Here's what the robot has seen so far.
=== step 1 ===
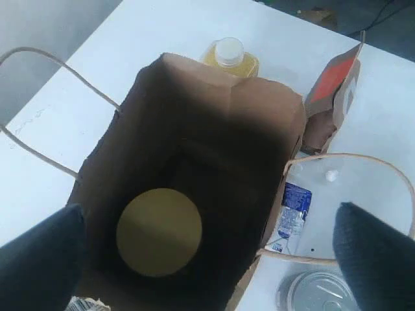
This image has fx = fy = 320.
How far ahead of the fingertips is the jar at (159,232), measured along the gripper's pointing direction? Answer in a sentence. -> The approach depth from the fingertips to the jar at (159,232) is about 18.3 centimeters.
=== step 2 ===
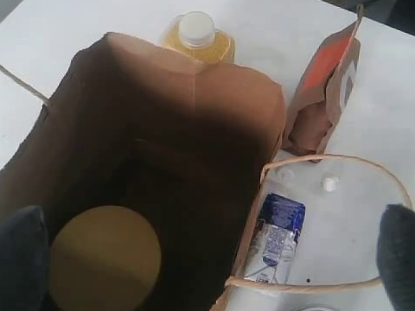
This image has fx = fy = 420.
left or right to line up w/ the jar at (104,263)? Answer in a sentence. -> The side of the gripper that the jar at (104,263) is on is the left.
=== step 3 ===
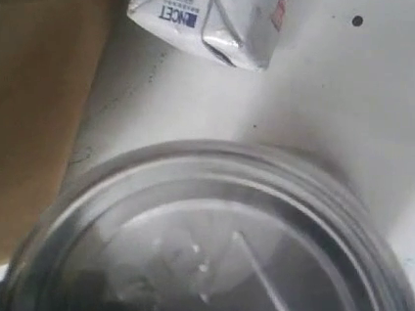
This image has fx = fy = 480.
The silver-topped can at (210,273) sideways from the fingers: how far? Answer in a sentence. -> Measured sideways from the fingers, the position of the silver-topped can at (210,273) is 1.0 centimeters to the left.
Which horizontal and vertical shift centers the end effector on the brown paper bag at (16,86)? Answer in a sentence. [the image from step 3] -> In the plane at right angles to the fingers, the tool must move to align with the brown paper bag at (16,86) by 7.2 centimeters to the left and 4.0 centimeters up.
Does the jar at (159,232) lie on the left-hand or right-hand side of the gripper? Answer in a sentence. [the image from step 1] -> With the gripper as reference, the jar at (159,232) sits to the left.
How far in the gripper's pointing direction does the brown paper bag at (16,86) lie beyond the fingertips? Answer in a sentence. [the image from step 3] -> Only counting the approach direction, the brown paper bag at (16,86) is forward of the fingertip plane by 3.8 centimeters.
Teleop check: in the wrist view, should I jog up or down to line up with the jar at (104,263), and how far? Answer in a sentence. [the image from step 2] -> Measured in the wrist cam image, the jar at (104,263)'s vertical distance from the end effector's aim line is 15.6 centimeters down.
